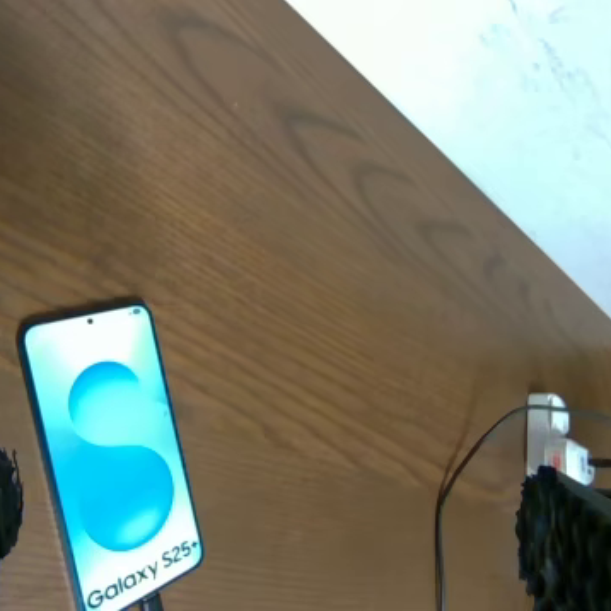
Question: Quick one: is the phone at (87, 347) leftward of the tool tip? Reply YES or NO.
Answer: YES

Question: The phone — how far ahead of the fingertips along the approach axis? Use a full sentence.
Answer: Only counting the approach direction, the phone is forward of the fingertip plane by 18.3 centimetres.

